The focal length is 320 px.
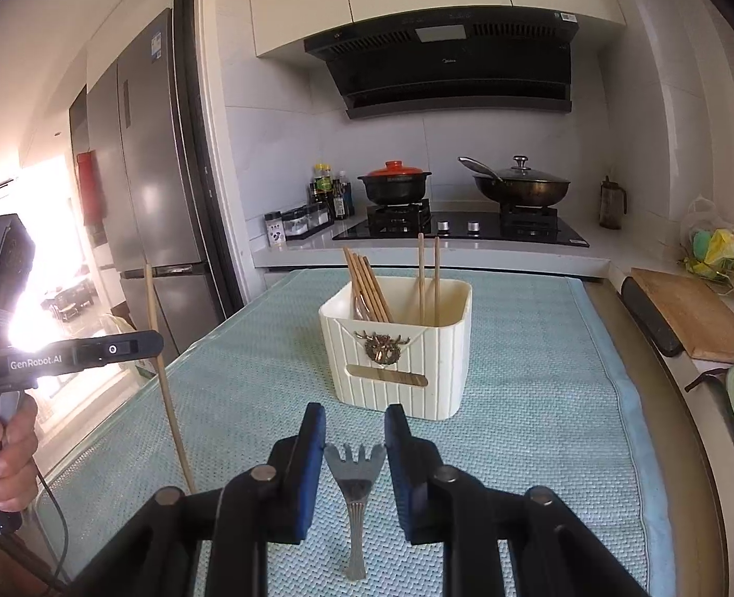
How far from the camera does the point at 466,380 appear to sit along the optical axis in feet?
1.327

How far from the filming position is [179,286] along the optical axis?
1113mm

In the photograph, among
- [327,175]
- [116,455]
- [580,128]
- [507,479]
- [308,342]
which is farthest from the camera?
[327,175]

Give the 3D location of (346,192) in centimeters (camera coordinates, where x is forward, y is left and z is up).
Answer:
(131.9, 8.3, 45.4)

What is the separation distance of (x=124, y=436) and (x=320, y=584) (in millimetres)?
369

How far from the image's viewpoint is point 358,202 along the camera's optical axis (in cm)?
138.7

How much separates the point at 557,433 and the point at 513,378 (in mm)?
107

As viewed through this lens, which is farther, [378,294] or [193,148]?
[193,148]

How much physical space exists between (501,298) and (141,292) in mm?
1511

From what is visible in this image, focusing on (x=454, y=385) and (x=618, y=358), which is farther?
(x=618, y=358)

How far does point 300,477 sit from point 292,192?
1222 mm

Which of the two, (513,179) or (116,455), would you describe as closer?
(116,455)

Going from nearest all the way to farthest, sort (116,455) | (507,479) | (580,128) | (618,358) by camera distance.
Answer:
(507,479) < (116,455) < (618,358) < (580,128)

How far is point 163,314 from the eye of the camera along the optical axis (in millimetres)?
1250

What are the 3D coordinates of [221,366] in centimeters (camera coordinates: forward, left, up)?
(50.2, 25.0, -11.3)

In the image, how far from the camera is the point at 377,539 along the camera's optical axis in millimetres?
218

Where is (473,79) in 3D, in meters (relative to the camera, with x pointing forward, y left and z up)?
(0.899, -0.383, 0.786)

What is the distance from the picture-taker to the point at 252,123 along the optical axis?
3.020 feet

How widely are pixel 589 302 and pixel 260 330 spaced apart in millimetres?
682

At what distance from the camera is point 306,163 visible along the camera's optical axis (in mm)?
1249

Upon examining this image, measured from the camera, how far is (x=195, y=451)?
326 mm

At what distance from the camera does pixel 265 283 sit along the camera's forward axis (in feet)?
3.365

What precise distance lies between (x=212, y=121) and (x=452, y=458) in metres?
0.993
